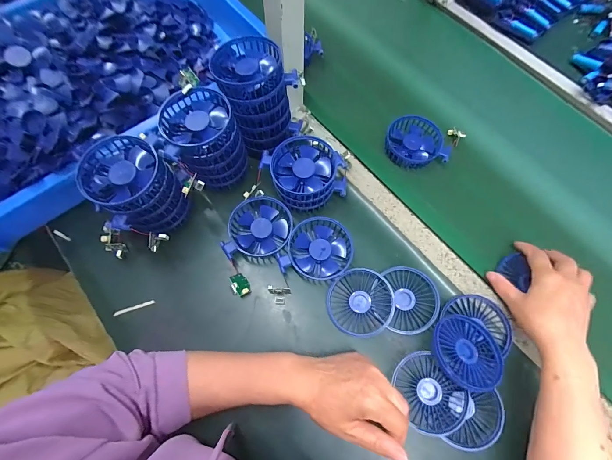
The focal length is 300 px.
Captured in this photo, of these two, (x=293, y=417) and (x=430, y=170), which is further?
(x=430, y=170)

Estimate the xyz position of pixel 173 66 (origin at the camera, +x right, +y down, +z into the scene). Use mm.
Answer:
(-216, -266, 489)

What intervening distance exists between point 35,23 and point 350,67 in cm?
50.8

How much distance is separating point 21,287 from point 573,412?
1.269m

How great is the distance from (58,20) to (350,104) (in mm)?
496

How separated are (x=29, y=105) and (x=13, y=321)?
0.652 m

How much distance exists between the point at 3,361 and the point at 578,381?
111.6 centimetres

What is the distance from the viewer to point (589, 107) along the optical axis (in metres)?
0.546

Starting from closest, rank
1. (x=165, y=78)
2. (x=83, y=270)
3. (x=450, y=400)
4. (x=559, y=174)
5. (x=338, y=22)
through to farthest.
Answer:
(x=450, y=400)
(x=83, y=270)
(x=165, y=78)
(x=559, y=174)
(x=338, y=22)

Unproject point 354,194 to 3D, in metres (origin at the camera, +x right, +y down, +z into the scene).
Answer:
(0.072, -0.053, 0.448)

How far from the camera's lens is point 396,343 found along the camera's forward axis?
1.315ft

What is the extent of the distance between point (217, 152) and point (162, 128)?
71mm

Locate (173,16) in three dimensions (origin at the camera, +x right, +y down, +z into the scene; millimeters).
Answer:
(-234, -378, 533)

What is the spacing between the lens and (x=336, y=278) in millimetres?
413

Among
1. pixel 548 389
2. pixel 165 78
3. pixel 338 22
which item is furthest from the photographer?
pixel 338 22

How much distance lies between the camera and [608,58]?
0.543m

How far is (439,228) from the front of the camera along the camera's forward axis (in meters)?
0.522

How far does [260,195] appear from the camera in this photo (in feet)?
1.436

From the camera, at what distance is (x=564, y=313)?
33.6 cm

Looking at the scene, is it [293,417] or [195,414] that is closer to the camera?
[195,414]

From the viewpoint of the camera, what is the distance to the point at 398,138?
19.47 inches

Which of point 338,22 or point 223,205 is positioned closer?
point 223,205

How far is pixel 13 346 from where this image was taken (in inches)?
29.45
